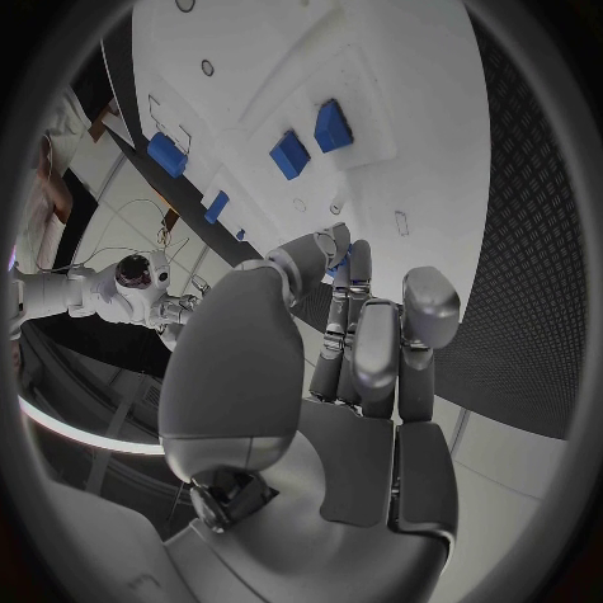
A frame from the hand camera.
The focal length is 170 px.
> From where this photo was taken, how far away is the spot at column 371, row 123?
(a) 6 cm (b) 12 cm
(a) 6 cm
> How do the spot at column 447, row 225 and the spot at column 259, row 229 compare, which is closer to the camera?
(a) the spot at column 259, row 229 (b) the spot at column 447, row 225
(b) the spot at column 447, row 225
> please estimate depth for the spot at column 347, row 169
(a) 10 cm (b) 16 cm
(a) 10 cm
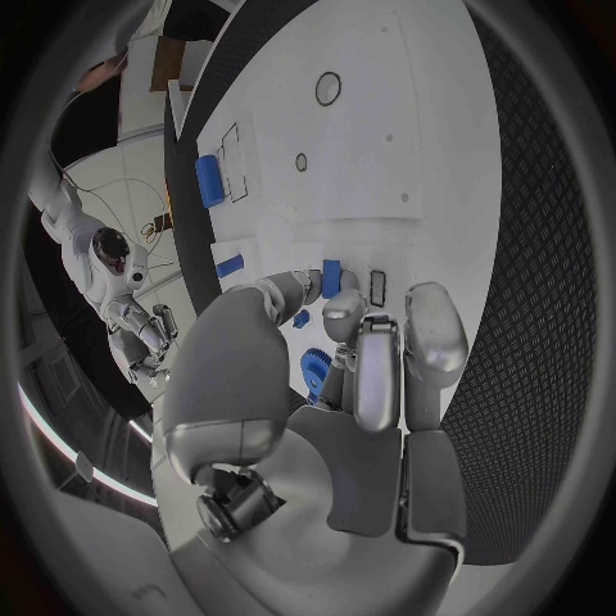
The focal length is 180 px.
> From where this photo was taken, how far away is the spot at column 367, row 240?
(a) 17 cm (b) 12 cm
(b) 12 cm
> How do the spot at column 385, row 227 and the spot at column 249, row 266 compare, which is closer to the camera?
(a) the spot at column 249, row 266 (b) the spot at column 385, row 227
(b) the spot at column 385, row 227
> please estimate depth for the spot at column 270, row 270
(a) 20 cm (b) 42 cm
(a) 20 cm
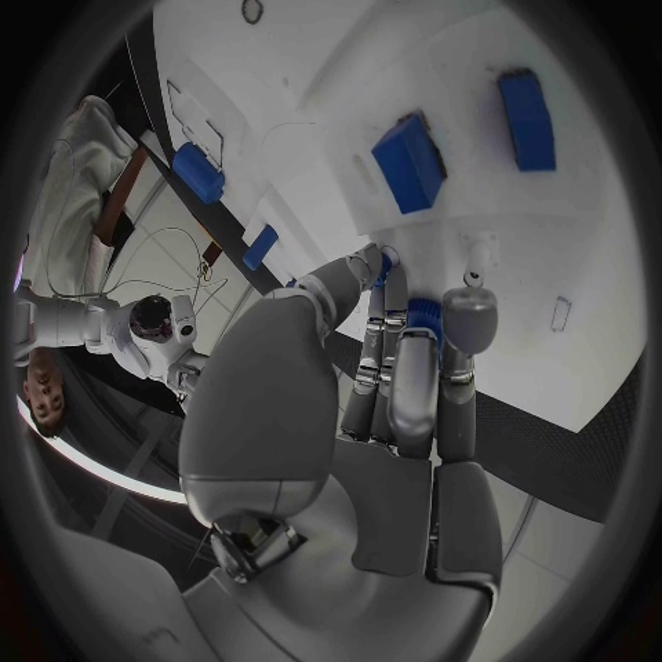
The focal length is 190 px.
> From where this photo was taken, how far away is the spot at column 188, row 265?
(a) 25 cm (b) 247 cm (c) 115 cm (d) 53 cm
(c) 115 cm
> How do the spot at column 203, row 179 and the spot at column 229, row 320 compare, which is closer to the camera?
(a) the spot at column 203, row 179 (b) the spot at column 229, row 320
(a) the spot at column 203, row 179
> please estimate depth for the spot at column 188, row 239
(a) 109 cm (b) 56 cm
(a) 109 cm
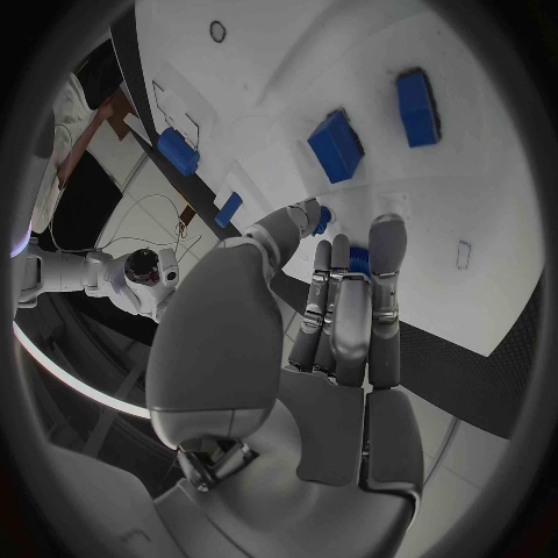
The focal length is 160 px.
> From where this photo was taken, how far away is the spot at column 367, row 216?
(a) 16 cm (b) 10 cm
(b) 10 cm
> How do the spot at column 156, row 205 and the spot at column 331, row 212 compare, which is closer to the camera?
(a) the spot at column 331, row 212 (b) the spot at column 156, row 205
(a) the spot at column 331, row 212
> please estimate depth for the spot at column 216, row 138
(a) 8 cm (b) 13 cm (c) 5 cm (d) 3 cm
(b) 13 cm
